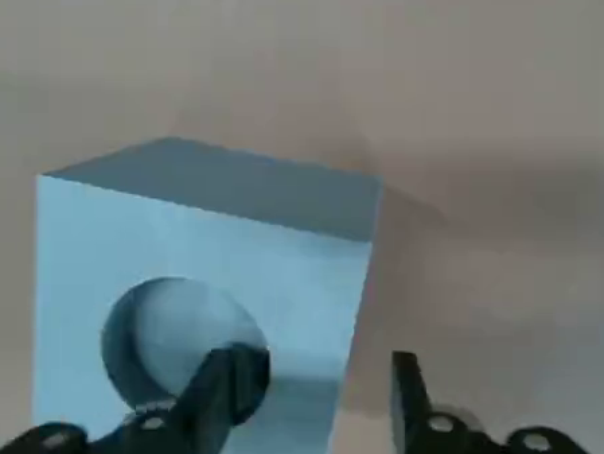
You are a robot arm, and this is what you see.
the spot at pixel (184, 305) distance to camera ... 16.3 centimetres
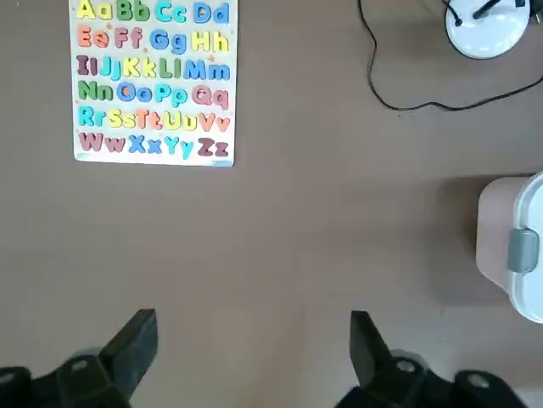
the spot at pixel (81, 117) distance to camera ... 60.9 centimetres
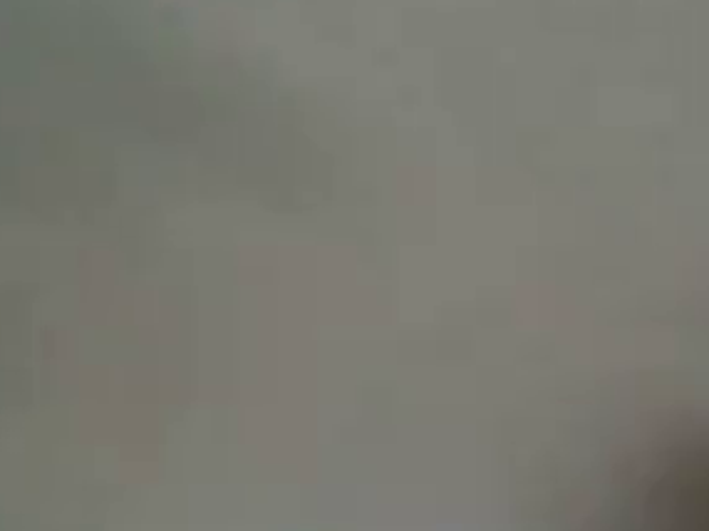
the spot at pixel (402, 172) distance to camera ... 37.2 centimetres
